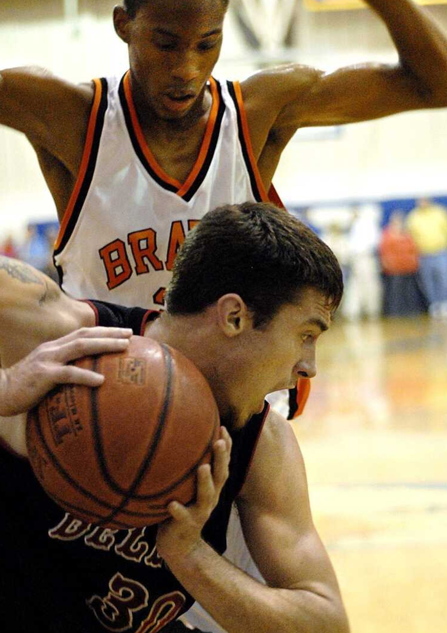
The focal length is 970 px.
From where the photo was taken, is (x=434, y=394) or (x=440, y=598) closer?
(x=440, y=598)

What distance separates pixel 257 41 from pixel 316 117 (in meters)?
14.5

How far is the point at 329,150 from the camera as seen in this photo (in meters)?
18.0

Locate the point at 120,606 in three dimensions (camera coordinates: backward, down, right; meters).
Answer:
(-2.34, 0.70, -0.25)

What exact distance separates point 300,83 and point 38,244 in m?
13.9

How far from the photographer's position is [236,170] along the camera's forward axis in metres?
3.28

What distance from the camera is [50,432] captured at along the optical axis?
1907 mm

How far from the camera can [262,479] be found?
7.88 ft

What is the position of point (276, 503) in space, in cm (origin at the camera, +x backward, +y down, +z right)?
(-241, 46, 13)

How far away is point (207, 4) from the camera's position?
2778mm

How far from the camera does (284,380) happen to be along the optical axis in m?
2.23

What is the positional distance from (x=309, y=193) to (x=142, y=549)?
1598 centimetres

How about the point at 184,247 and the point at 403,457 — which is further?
the point at 403,457

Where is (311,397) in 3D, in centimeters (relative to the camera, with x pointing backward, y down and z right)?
(-874, 72, 79)

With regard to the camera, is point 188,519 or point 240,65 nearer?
point 188,519

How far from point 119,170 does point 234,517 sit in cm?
119

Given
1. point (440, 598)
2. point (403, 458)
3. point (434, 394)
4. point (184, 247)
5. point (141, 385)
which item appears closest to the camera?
point (141, 385)

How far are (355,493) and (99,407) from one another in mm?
3770

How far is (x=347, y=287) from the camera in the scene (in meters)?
17.0

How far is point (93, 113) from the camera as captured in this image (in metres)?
3.18

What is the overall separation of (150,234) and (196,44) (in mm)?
683

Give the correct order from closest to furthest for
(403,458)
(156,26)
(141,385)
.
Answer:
(141,385)
(156,26)
(403,458)

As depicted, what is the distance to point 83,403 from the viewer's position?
6.16 feet
